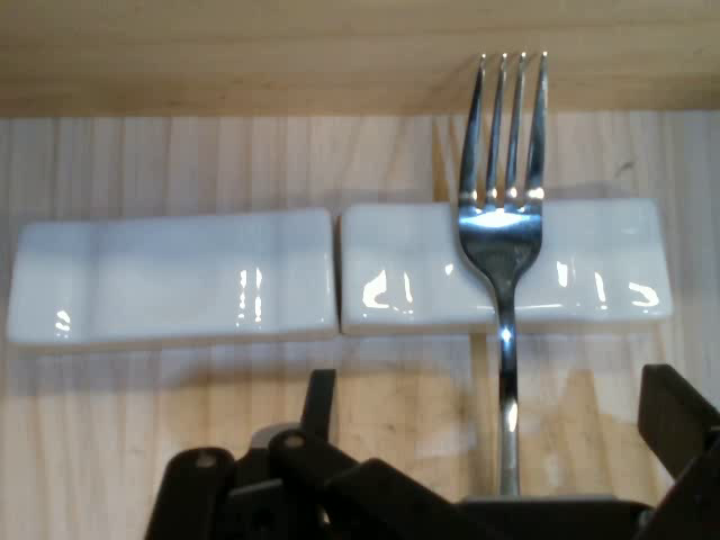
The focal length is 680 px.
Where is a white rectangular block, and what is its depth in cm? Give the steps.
Pixel: (245, 276)
Edge pixels: (12, 282), (333, 273)
Size in pixels = √((333 - 12)² + (282 - 273)²) = 321 px
Actual size ≈ 10.2 cm
Distance = focal length × actual size / size in pixels = 680 × 10.2 / 321 = 21.6 cm
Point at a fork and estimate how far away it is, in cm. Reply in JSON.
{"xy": [501, 236], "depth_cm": 21.3}
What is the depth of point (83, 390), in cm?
23.3
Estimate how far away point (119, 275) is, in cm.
22.0
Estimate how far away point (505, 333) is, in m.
0.211
